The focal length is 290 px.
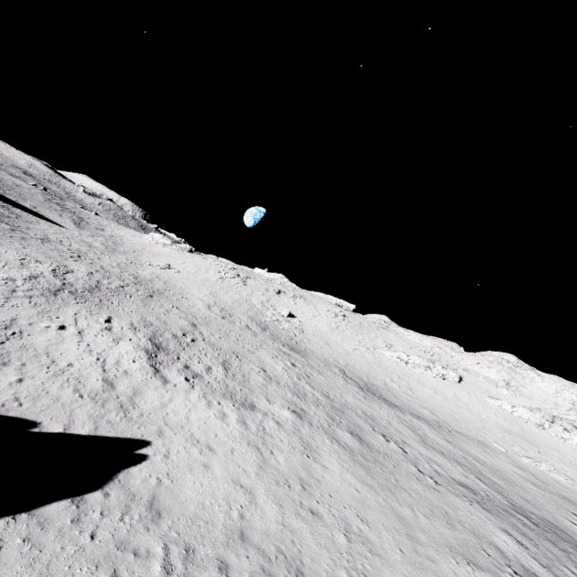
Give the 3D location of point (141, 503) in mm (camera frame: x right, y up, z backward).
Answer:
(-4193, -6149, -8382)

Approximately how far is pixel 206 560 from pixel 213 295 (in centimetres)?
3940

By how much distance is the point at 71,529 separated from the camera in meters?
6.92

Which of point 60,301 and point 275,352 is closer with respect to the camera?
point 60,301

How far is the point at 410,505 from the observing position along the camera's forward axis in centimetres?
1292

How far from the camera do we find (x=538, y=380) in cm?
5189

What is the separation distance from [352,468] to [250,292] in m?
39.7

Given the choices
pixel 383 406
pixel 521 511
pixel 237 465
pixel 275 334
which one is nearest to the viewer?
pixel 237 465

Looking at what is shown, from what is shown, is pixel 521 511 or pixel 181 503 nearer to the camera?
pixel 181 503

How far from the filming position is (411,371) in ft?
151

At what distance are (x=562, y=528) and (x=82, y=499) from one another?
25383 mm

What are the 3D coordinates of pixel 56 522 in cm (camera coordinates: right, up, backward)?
(-548, -554, -695)

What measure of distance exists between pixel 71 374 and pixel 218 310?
25.2m

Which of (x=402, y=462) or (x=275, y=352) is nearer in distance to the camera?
(x=402, y=462)

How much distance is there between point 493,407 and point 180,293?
45.9m

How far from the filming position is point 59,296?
20495mm

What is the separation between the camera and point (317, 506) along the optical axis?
35.4 feet

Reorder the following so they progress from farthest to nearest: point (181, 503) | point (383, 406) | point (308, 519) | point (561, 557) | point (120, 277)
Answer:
point (120, 277) → point (383, 406) → point (561, 557) → point (308, 519) → point (181, 503)

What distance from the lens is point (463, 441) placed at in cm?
2857

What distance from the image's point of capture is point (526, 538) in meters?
13.6

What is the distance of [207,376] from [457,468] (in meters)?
17.9

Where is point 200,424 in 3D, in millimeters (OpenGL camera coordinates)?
(-4106, -6355, -13647)

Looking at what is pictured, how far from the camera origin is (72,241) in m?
40.3
